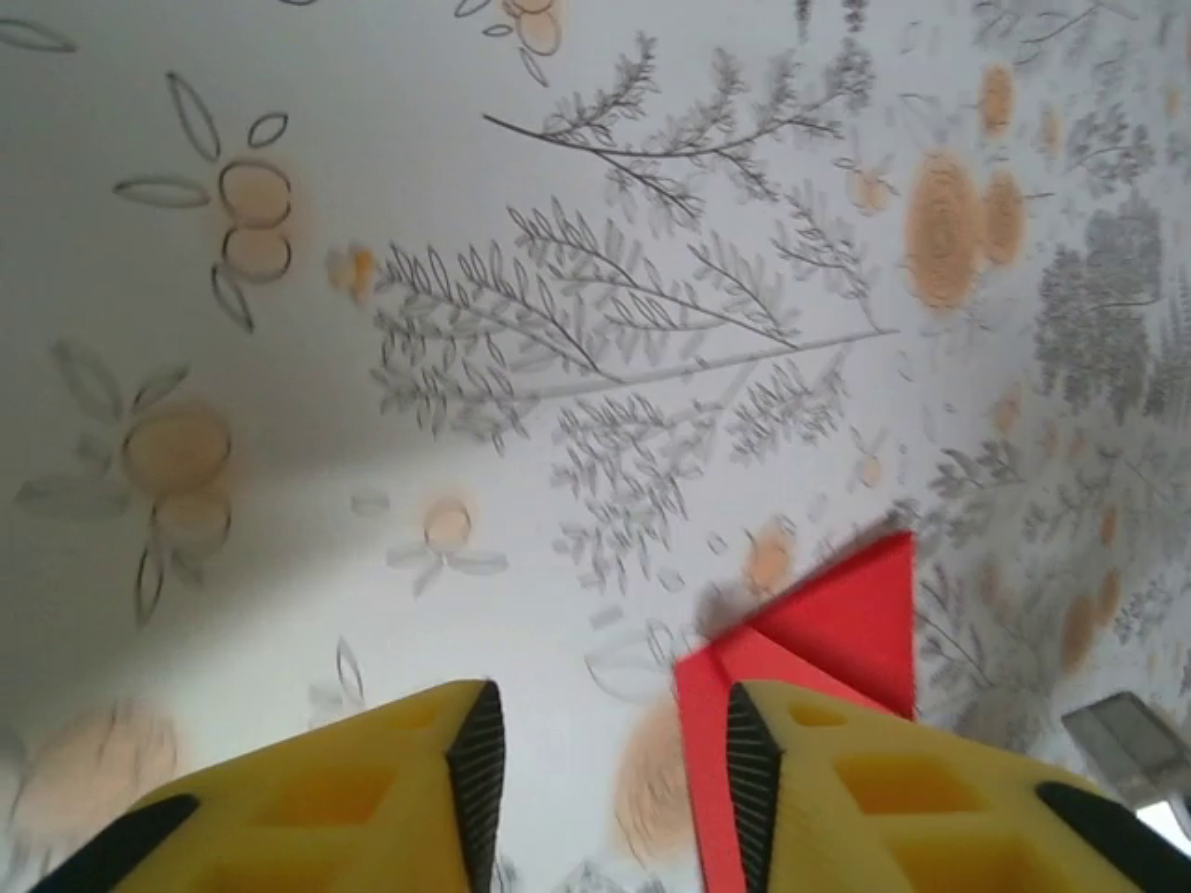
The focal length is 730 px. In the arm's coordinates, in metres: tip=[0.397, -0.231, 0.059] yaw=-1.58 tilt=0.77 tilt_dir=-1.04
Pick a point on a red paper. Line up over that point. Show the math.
Red paper: pixel (832, 637)
Spot straight below the gripper: (454, 629)
Error right in the image: about 0.110 m
Error up in the image: about -0.027 m
Image right, in the arm's axes = (cos(yaw), sin(yaw)) = (cos(-1.58), sin(-1.58)) = (-0.009, -1.000)
Image up, in the arm's axes = (-sin(yaw), cos(yaw)) = (1.000, -0.009)
Move = error right * image right + error up * image up = 0.110 * (-0.009, -1.000) + (-0.027) * (1.000, -0.009) = (-0.028, -0.110) m
Goal = tip + move = (0.397, -0.231) + (-0.028, -0.110) = (0.369, -0.341) m
Length of the move = sqrt((-0.028)^2 + (-0.110)^2) = 0.114 m
Lined up before moving (within 0.02 m)? 0.114 >= 0.02, so no
